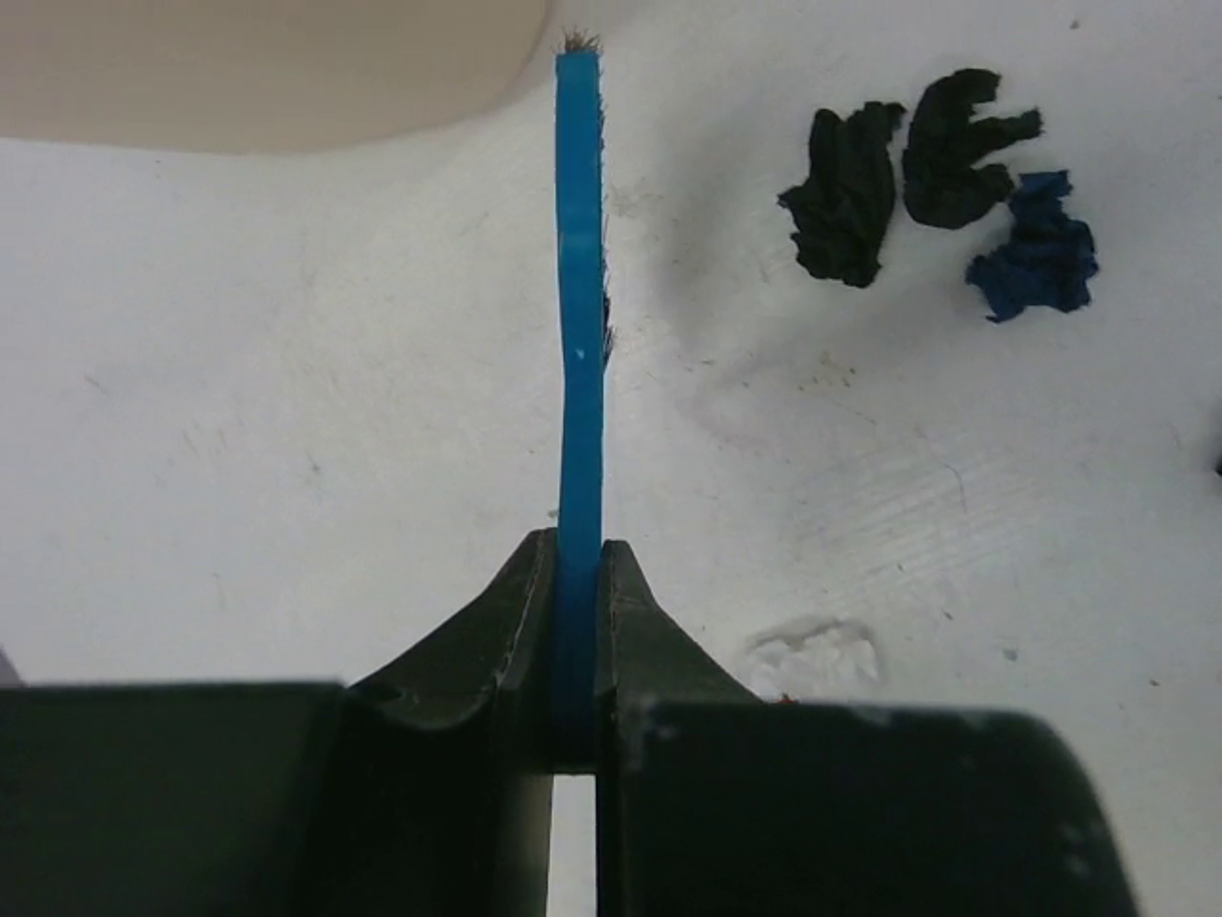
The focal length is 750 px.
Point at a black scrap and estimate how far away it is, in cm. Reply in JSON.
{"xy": [842, 205], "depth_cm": 24.0}
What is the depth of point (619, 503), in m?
0.314
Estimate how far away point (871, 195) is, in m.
0.240
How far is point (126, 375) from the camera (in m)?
0.376
